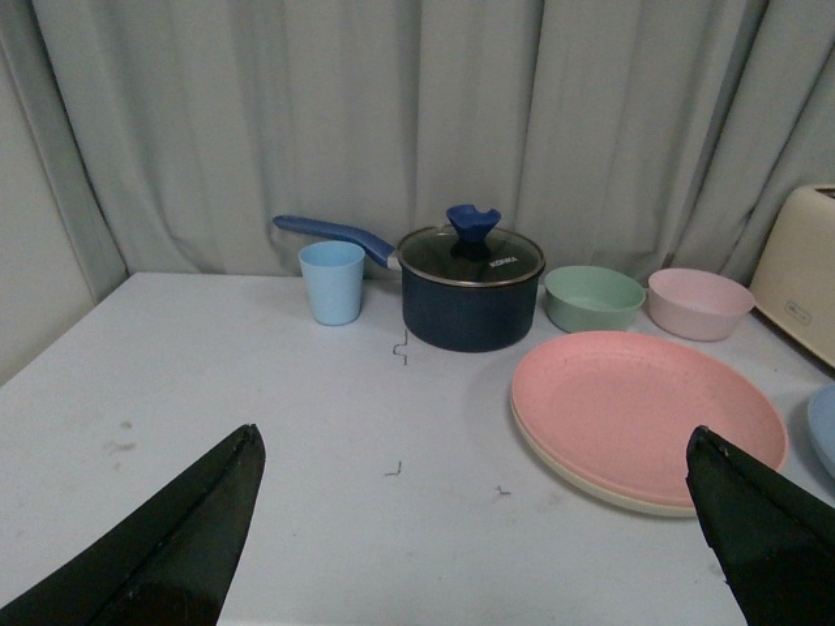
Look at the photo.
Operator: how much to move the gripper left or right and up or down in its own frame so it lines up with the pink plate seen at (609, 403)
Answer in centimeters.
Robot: right by 17.5 cm, down by 24.8 cm
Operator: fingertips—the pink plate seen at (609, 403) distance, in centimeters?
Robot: 43.6 cm
